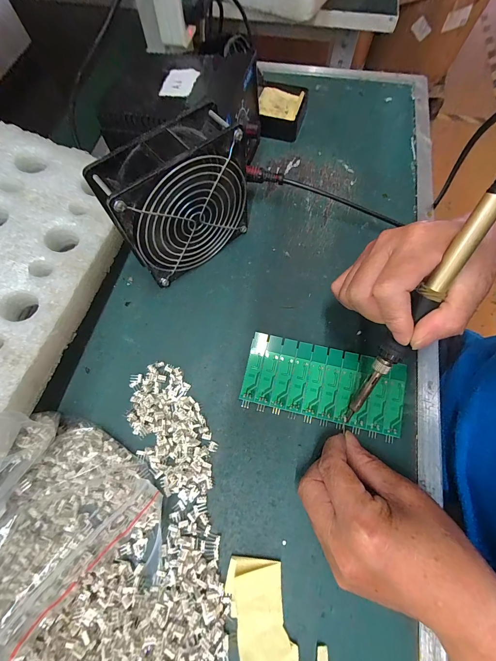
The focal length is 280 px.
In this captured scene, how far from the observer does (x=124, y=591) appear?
7.93 inches

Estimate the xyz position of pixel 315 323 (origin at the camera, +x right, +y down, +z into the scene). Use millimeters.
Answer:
(67, -7, 283)

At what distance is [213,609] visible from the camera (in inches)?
7.88

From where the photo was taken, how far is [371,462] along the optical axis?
0.686 ft

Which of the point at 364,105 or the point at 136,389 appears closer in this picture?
the point at 136,389

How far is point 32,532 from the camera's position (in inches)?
8.32

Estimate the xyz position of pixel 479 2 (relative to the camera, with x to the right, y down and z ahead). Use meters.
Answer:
(0.920, -1.308, 1.126)

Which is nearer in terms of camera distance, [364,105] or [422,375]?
[422,375]

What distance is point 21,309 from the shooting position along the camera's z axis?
0.808 ft

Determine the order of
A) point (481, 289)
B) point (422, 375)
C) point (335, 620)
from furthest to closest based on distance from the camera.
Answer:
1. point (422, 375)
2. point (335, 620)
3. point (481, 289)

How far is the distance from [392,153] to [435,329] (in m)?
0.295

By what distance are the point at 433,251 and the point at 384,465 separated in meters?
0.151

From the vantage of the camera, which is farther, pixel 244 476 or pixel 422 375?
pixel 422 375

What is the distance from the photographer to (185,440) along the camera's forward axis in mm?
237

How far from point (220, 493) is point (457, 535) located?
0.160 m

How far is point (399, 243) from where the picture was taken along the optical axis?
183mm

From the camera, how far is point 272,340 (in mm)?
263

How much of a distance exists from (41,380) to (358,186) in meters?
0.385

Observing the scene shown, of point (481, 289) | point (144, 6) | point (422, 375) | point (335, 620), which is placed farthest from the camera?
point (144, 6)

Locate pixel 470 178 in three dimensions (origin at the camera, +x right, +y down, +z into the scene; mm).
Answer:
(1171, -801, 1488)

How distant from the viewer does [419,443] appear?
0.793 feet

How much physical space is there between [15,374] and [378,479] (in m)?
0.267

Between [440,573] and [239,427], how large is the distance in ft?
0.506
